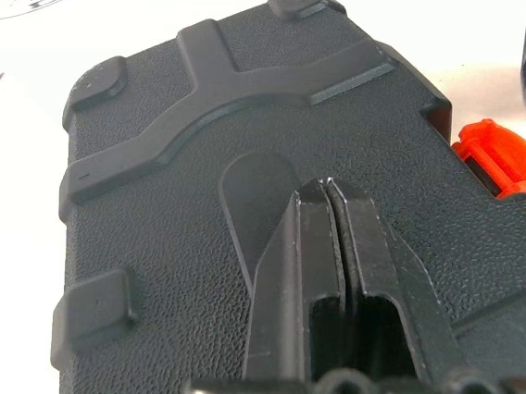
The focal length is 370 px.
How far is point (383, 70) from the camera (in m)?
0.136
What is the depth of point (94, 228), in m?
0.119
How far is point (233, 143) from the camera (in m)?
0.127
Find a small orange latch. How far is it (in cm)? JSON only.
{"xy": [500, 158], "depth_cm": 10.8}
